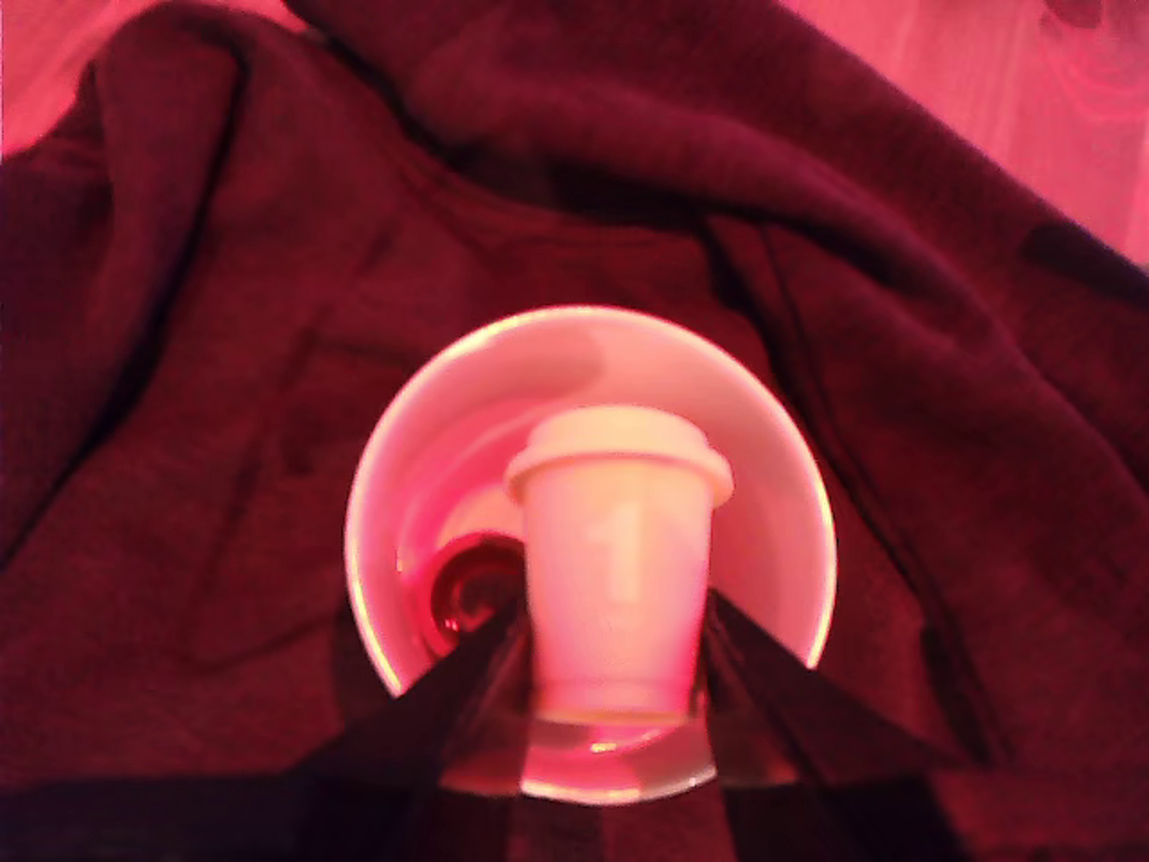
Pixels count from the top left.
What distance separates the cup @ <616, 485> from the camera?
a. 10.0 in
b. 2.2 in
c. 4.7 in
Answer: c. 4.7 in
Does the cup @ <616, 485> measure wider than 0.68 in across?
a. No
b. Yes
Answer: b. Yes
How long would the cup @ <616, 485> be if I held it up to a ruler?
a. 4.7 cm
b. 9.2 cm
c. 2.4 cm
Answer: a. 4.7 cm
